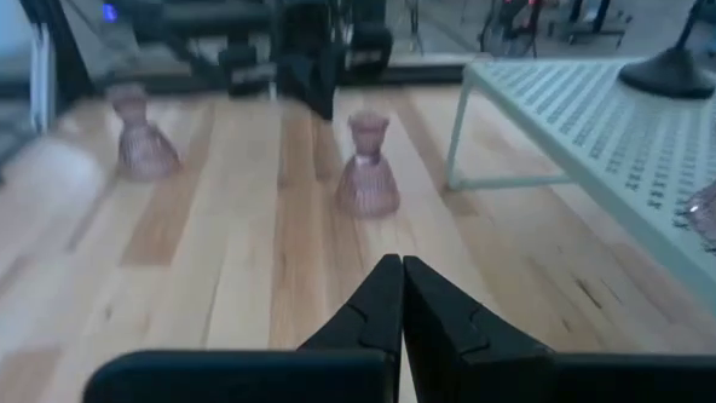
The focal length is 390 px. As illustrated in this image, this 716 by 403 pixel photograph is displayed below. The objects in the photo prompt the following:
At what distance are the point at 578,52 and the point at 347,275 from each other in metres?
3.993

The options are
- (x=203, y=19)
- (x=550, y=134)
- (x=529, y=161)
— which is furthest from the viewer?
(x=203, y=19)

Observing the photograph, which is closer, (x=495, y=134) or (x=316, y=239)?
(x=316, y=239)

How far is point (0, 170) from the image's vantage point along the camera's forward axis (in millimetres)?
459

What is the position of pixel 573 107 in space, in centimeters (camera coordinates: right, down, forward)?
(15.7, -6.9, 28.3)

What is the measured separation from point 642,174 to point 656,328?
15.1 centimetres

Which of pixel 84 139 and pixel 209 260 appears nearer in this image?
pixel 209 260

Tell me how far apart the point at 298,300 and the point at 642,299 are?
0.275 meters

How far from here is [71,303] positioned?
305mm

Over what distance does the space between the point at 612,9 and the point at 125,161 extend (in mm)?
5383

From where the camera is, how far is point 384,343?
6.1 centimetres

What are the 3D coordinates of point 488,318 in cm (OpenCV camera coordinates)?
(2.3, 2.1, 6.9)

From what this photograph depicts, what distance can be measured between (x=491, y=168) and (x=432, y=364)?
1.410ft

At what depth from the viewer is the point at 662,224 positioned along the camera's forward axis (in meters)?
0.171

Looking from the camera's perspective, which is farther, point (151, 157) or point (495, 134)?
point (495, 134)

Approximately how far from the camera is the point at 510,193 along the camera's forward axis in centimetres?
43.1

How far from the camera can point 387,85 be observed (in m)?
0.702

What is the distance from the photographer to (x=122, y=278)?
0.325 metres

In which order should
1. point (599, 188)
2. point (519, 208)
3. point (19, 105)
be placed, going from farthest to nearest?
point (19, 105) > point (519, 208) > point (599, 188)

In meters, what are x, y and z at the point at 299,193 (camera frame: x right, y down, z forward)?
(-0.063, -0.009, 0.429)

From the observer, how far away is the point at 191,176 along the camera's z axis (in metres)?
0.455

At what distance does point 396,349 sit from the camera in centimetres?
6.1

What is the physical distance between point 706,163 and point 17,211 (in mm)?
570
